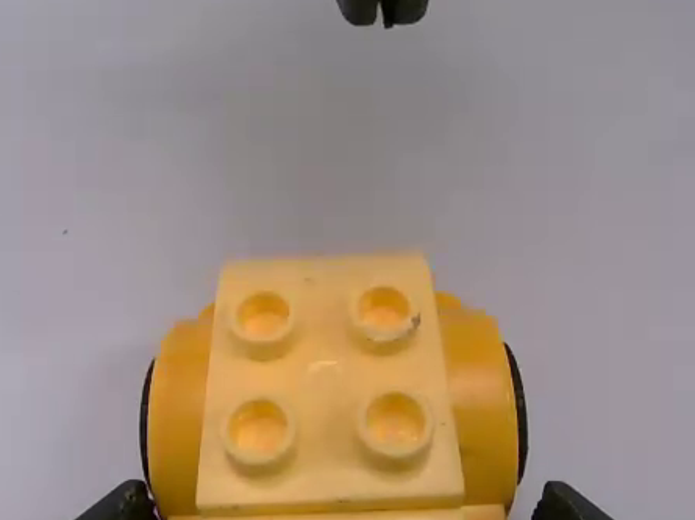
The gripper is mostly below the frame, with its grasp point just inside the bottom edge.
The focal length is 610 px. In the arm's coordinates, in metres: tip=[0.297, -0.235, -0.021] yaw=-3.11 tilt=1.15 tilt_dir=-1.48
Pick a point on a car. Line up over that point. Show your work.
Car: at (331, 386)
Going straight down, the gripper lands at: (339, 517)
Error right in the image ≈ 0.002 m
Error up in the image ≈ 0.009 m
Image right, in the arm's axes = (cos(yaw), sin(yaw)) = (cos(-3.11), sin(-3.11)) = (-1.000, -0.032)
Image up, in the arm's axes = (-sin(yaw), cos(yaw)) = (0.032, -1.000)
Move = error right × image right + error up × image up = 0.002 × (-1.000, -0.032) + 0.009 × (0.032, -1.000) = (-0.002, -0.009) m
Target = tip + move = (0.297, -0.235) + (-0.002, -0.009) = (0.295, -0.244) m
Distance to move = √((-0.002)² + (-0.009)²) = 0.009 m
Lined up before the move (within 0.02 m)? 0.009 < 0.02, so yes
